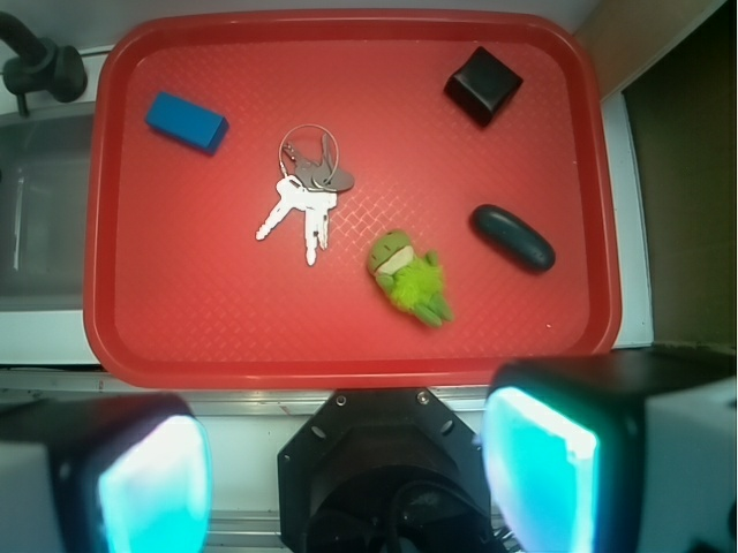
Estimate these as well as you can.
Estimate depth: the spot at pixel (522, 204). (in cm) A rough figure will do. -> roughly 30 cm
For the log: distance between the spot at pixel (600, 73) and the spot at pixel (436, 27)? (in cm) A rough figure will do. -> roughly 14 cm
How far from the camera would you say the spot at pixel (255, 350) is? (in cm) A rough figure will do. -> roughly 29 cm
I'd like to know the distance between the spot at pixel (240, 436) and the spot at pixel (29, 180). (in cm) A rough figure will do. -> roughly 29 cm
